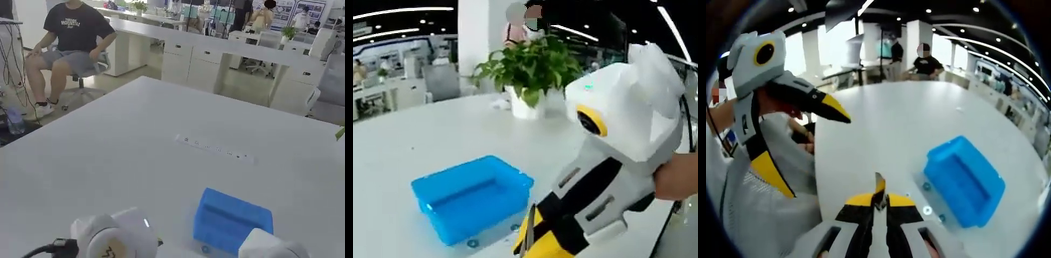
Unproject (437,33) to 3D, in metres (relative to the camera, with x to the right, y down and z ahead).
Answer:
(-2.203, -2.715, 5.000)

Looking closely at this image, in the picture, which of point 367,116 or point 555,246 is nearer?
point 555,246

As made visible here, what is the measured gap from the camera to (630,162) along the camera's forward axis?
0.423 feet

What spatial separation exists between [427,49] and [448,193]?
5.703 m

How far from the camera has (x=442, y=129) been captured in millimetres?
694

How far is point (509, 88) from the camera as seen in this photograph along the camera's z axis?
835mm

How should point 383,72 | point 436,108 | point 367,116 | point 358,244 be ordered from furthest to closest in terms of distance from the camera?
point 383,72 → point 367,116 → point 436,108 → point 358,244

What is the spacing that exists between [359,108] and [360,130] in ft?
13.373

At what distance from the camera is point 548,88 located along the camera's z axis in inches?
30.03

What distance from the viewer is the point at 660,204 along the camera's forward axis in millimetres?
380

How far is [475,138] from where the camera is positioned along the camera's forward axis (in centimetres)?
62.7

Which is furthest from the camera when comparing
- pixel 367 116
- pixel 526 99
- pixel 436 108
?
pixel 367 116

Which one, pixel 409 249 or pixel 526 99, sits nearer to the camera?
pixel 409 249

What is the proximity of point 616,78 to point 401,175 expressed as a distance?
46.2 centimetres

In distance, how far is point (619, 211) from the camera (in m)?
0.130

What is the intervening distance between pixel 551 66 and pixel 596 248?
604 mm

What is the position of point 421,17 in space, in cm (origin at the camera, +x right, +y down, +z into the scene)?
(-249.6, -309.9, 453.7)

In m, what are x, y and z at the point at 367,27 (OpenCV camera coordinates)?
(-3.496, -2.735, 3.606)

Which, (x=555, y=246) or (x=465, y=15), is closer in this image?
(x=555, y=246)

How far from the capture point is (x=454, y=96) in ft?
8.352

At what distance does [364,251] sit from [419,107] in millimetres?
887

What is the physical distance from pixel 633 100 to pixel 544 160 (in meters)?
0.419

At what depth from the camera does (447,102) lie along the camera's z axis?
3.510 feet
